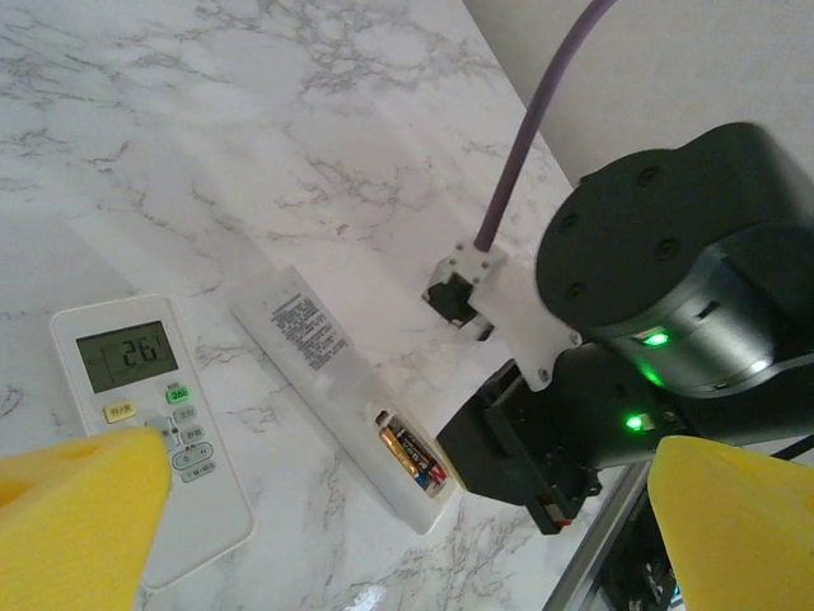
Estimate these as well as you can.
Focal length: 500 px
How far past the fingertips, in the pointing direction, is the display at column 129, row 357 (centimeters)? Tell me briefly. About 12.0 centimetres along the axis.
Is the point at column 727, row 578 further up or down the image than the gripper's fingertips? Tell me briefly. The point at column 727, row 578 is further down in the image.
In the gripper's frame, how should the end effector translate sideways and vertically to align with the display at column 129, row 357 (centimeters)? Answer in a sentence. It's 13.4 centimetres to the left and 6.4 centimetres down in the gripper's frame.
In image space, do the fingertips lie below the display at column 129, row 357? Yes.
